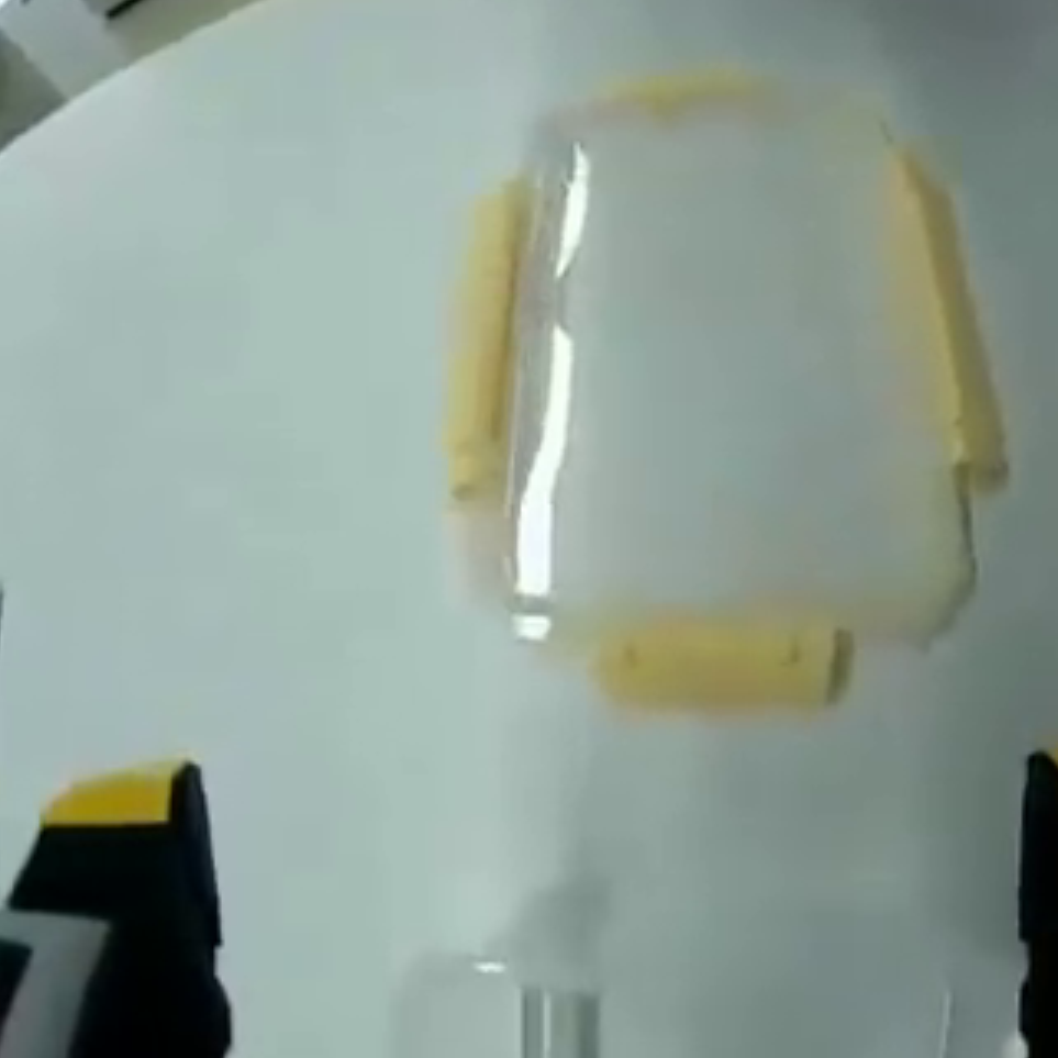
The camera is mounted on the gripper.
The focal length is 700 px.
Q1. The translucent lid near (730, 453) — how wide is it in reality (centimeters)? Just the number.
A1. 13.2

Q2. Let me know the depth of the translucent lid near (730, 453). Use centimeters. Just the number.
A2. 20.1

